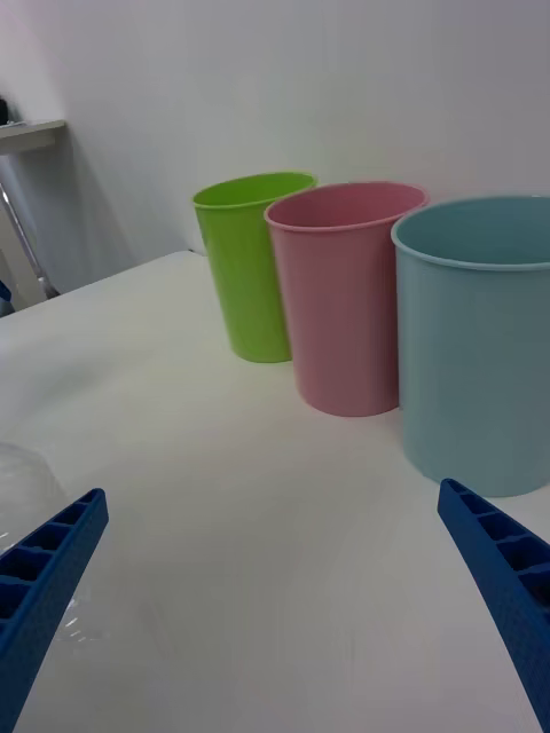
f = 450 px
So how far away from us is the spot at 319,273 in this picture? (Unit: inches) 16.6 in
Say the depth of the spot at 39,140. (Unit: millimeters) 1473 mm
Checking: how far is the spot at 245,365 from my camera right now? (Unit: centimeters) 64.0 cm
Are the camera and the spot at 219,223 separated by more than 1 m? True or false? false
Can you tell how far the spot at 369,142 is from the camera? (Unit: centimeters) 58.7 cm
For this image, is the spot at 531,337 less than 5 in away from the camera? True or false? false
